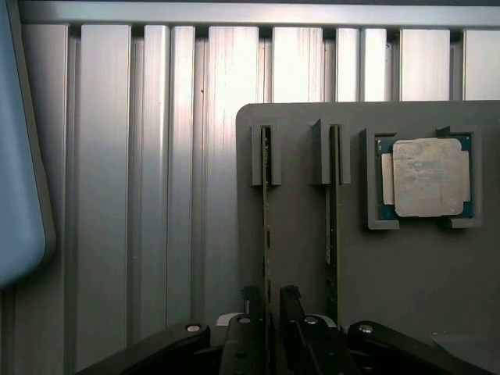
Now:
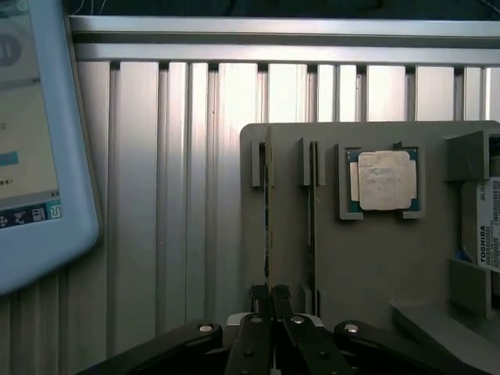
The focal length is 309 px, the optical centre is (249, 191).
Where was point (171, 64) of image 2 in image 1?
[147, 28]
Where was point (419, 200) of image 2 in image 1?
[473, 203]
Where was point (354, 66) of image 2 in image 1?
[383, 31]
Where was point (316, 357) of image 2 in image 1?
on the gripper
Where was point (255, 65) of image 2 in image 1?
[255, 29]
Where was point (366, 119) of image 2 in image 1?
[398, 98]
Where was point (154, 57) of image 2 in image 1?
[125, 19]
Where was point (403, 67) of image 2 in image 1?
[447, 31]
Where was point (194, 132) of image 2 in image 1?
[177, 116]
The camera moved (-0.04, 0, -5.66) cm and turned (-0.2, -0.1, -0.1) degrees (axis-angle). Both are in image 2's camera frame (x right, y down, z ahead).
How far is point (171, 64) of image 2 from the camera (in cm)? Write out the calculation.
In image 1: (147, 28)
Lens distortion: small
Corrected for the turn = (147, 28) rotated by (0.2, 0.1, 0.1) degrees = (148, 27)
Parallax in y = 27 − 64 = -37 px
Pixels from centre = 27 − 191 = -164 px
Depth = (focal length × move down − pixels from centre × move ahead) / parallax = (309 × 0 − (-164) × (-5.66)) / (-37) = (0 − 928.24) / (-37) = -928.24 / (-37) = 25.1 cm
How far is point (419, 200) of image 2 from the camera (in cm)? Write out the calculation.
In image 1: (473, 203)
Lens distortion: small
Corrected for the turn = (473, 203) rotated by (0.2, 0.1, 0.1) degrees = (474, 202)
Parallax in x = 474 − 419 = 55 px
Pixels from centre = 474 − 249 = 225 px
Depth = (focal length × move right − pixels from centre × move ahead) / parallax = (309 × (-0.04) − 225 × (-5.66)) / 55 = (-12.36 − (-1273.5)) / 55 = 1261.14 / 55 = 22.9 cm
